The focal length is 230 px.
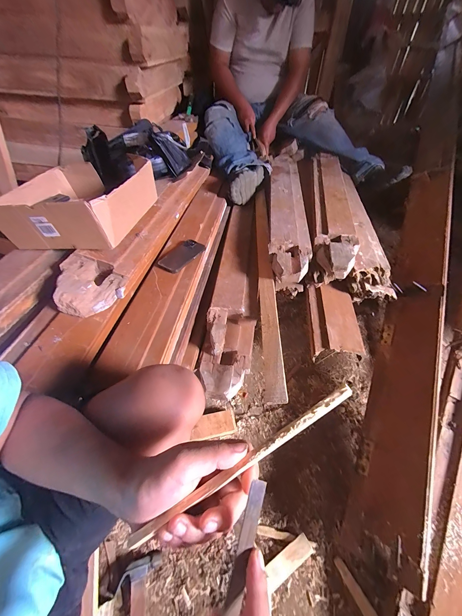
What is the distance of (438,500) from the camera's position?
1.572ft

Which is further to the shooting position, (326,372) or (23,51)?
(23,51)

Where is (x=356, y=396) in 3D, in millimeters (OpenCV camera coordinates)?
(405, 286, 755)

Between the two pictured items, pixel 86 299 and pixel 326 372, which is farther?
pixel 326 372

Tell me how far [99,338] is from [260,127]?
64.22 inches

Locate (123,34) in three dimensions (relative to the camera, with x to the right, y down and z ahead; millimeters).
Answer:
(-468, -1190, 1021)

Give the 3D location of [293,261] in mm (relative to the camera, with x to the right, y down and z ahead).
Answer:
(181, -134, 682)

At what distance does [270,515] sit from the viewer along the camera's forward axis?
0.570 meters

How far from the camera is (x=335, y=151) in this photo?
1.281 meters

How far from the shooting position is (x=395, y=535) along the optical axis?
0.444 m

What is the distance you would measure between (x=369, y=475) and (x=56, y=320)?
0.754m

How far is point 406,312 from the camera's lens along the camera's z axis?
702 mm

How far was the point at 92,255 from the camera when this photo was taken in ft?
1.709

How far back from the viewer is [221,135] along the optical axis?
1.223 meters

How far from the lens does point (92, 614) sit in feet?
1.259

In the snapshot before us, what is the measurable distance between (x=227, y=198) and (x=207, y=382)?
2.693ft

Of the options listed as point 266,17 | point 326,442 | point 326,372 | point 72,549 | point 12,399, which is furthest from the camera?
point 266,17

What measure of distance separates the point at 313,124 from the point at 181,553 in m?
1.831

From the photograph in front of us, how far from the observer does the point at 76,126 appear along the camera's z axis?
4.203 ft

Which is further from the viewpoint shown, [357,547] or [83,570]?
[357,547]

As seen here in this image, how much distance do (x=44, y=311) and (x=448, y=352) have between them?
3.169 ft

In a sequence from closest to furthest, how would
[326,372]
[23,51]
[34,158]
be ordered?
[326,372] → [23,51] → [34,158]

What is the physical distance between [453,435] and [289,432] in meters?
0.571
